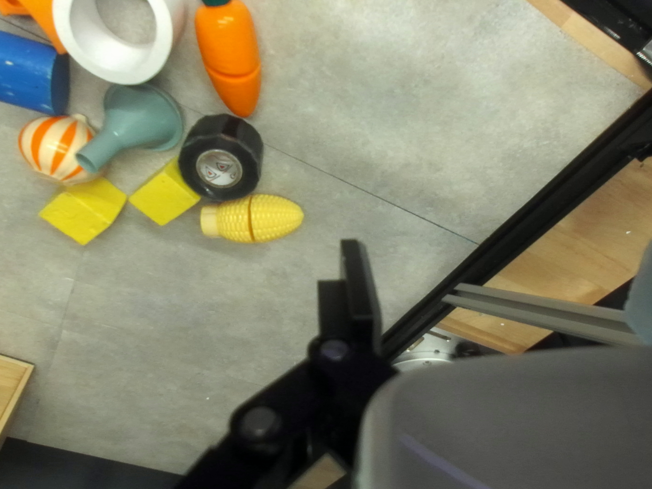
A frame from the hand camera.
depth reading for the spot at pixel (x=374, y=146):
354 millimeters.
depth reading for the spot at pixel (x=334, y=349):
106 millimeters.
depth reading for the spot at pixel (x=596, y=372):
78 millimeters.
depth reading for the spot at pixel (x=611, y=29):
298 millimeters.
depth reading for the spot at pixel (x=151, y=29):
300 millimeters.
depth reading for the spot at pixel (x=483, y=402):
74 millimeters.
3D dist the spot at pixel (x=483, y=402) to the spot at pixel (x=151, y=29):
304 millimeters.
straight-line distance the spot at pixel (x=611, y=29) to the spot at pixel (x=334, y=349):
300 millimeters.
